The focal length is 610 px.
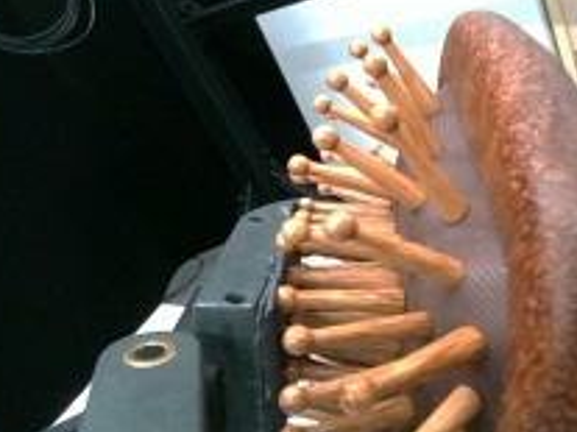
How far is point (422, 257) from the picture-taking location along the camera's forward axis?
0.272 feet

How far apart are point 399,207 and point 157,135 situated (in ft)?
4.87

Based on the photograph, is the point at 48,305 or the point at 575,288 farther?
the point at 48,305

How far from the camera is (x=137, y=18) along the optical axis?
1.46 metres

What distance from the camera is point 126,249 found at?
1501 millimetres

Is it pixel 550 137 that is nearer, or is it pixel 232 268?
pixel 550 137

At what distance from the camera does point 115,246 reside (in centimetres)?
148.3

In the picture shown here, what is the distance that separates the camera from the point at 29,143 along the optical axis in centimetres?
134.8

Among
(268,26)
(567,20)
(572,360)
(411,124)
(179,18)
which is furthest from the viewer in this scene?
(268,26)

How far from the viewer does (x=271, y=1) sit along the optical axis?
120.6 centimetres

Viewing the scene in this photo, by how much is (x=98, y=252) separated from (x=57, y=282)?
11.2 cm

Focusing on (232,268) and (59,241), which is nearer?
(232,268)

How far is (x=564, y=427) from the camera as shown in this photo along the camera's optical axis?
0.192 ft

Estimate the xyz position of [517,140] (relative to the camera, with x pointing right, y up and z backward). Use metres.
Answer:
(0.028, 0.009, -0.070)

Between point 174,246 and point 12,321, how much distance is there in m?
0.40

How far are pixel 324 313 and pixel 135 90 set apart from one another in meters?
1.48

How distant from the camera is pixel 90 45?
4.644ft

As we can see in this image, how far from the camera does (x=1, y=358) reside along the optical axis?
4.346 ft

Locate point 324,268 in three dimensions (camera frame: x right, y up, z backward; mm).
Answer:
(6, -8, -95)

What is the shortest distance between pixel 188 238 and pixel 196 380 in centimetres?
155.9

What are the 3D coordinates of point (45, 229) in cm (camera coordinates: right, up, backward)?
(-51.2, -2.9, -137.7)

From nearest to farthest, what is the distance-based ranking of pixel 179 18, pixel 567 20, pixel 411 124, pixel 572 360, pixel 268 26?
pixel 572 360, pixel 411 124, pixel 567 20, pixel 179 18, pixel 268 26
